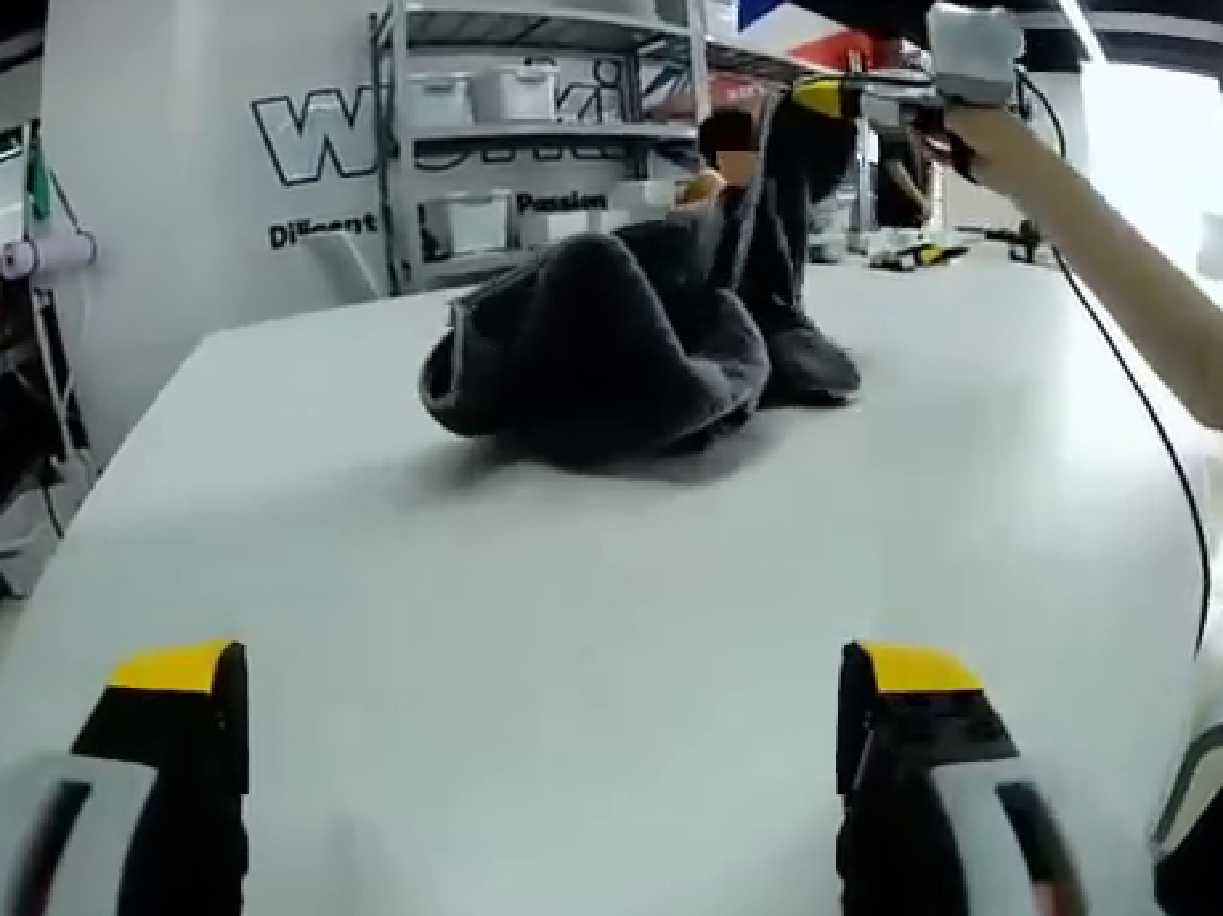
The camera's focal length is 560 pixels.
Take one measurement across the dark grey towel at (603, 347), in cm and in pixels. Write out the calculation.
Real size ≈ 21.4 cm
Opposite edges: (419, 387), (748, 316)
Apparent size = √((748 − 419)² + (387 − 316)²) = 337 px
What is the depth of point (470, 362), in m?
0.319
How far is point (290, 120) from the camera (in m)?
2.178
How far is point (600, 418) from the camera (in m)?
0.335
